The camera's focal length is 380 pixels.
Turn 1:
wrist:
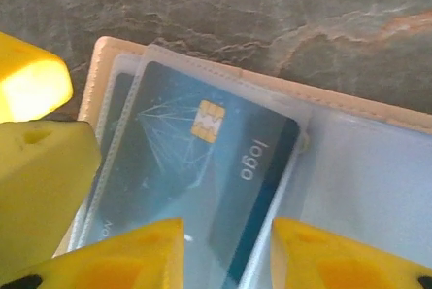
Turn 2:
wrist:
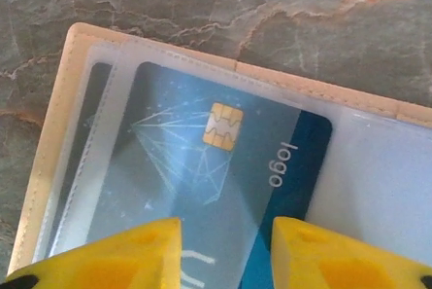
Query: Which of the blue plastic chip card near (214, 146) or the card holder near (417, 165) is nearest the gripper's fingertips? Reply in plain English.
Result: Checking the blue plastic chip card near (214, 146) against the card holder near (417, 165), the one nearer my gripper is the blue plastic chip card.
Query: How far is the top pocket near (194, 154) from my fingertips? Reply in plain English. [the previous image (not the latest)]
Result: The straight-line distance between the gripper tips and the top pocket near (194, 154) is 28mm.
